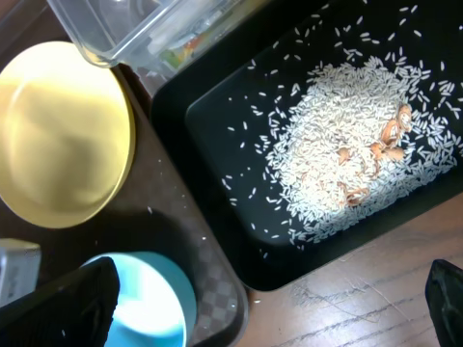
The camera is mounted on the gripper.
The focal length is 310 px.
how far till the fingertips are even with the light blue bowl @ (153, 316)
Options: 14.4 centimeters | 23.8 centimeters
14.4 centimeters
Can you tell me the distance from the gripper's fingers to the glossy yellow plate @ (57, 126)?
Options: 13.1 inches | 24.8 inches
13.1 inches
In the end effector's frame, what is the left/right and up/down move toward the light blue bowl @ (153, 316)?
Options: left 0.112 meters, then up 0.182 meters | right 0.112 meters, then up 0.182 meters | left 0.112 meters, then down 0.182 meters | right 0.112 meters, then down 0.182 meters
left 0.112 meters, then down 0.182 meters
